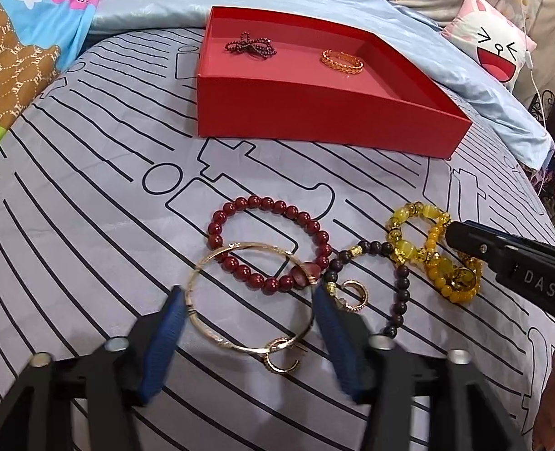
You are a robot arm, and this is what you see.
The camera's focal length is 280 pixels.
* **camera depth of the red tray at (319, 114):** 183 millimeters.
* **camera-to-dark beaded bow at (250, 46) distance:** 286 millimeters.
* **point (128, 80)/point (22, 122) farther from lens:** Point (128, 80).
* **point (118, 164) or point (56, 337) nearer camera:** Point (56, 337).
